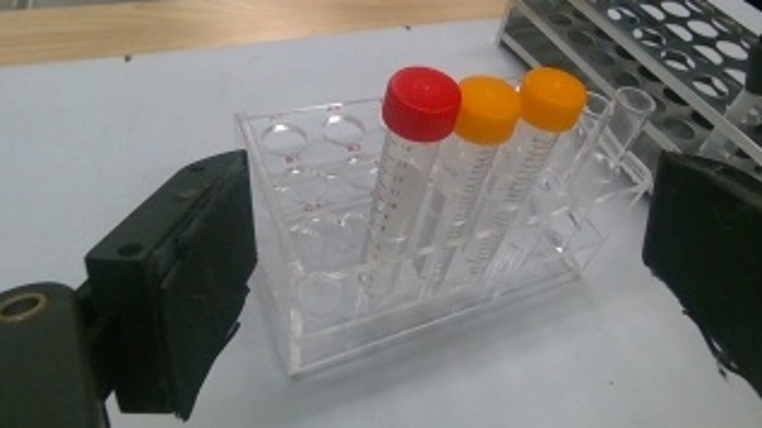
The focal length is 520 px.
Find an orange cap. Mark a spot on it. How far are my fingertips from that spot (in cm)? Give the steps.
Where the fingertips would meet: at (444, 202), depth ≈ 11.2 cm
Orange cap: at (491, 99), depth ≈ 15.2 cm
Ahead = object depth − fingertip depth = 15.2 − 11.2 = 4.0 cm
Right of the fingertips ≈ 1.8 cm
Down from the fingertips ≈ -2.8 cm
Distance = √(ahead² + right² + down²) = √(4.0² + 1.8² + (-2.8)²) = 5.2 cm
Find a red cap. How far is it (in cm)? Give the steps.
Location: (424, 92)
Opposite edges: (412, 140), (429, 70)
Apparent size = √((429 − 412)² + (140 − 70)²) = 72 px
True size ≈ 2.1 cm
Distance = focal length × true size / apparent size = 520 × 2.1 / 72 = 15.2 cm
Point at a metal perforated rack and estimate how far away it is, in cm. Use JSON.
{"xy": [606, 20], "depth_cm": 30.8}
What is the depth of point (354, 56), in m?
0.37
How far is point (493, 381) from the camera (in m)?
0.22
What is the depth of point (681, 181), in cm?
9.2
